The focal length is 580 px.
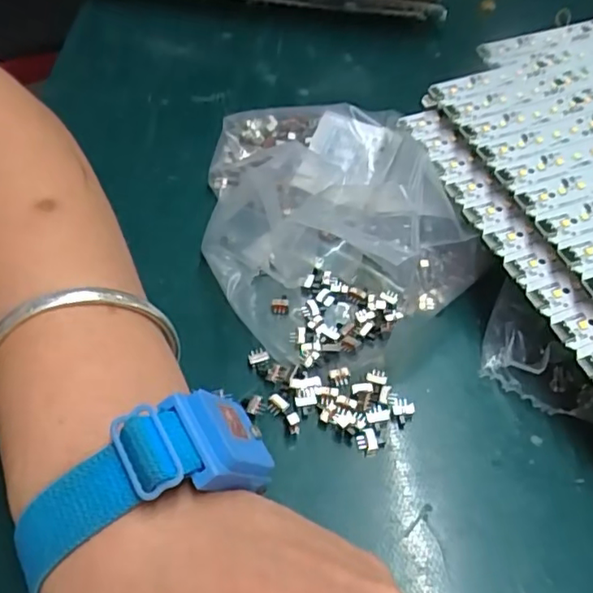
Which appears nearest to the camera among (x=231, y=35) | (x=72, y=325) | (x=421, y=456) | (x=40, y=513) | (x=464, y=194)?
(x=40, y=513)

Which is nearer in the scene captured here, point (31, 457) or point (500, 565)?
point (31, 457)

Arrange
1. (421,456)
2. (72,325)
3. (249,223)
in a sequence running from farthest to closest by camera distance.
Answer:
1. (249,223)
2. (421,456)
3. (72,325)

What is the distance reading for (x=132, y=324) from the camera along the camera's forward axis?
0.185m

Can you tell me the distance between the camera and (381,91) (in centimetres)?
48.7

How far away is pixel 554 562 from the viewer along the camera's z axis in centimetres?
20.9

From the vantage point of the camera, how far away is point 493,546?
0.697 ft

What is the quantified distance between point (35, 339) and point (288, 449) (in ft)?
0.367

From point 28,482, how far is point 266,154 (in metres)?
0.231

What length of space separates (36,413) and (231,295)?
13.8 cm

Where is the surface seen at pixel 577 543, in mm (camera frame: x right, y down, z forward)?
(104, 91, 213)

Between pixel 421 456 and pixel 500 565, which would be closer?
pixel 500 565

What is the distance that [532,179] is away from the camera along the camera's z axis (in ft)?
0.906

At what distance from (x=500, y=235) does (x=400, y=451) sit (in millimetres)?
110

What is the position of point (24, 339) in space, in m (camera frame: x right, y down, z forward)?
(-0.081, 0.013, 0.171)

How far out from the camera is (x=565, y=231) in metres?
0.256

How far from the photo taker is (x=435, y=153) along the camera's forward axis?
0.301 meters

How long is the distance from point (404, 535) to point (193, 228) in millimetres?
192

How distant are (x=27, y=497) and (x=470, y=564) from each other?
0.152m

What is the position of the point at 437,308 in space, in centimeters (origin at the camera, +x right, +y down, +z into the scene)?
(6.9, 0.6, 28.1)

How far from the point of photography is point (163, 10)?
49.3 centimetres

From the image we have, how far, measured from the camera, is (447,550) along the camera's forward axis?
21.2 centimetres

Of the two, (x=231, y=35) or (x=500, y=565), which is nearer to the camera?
(x=500, y=565)
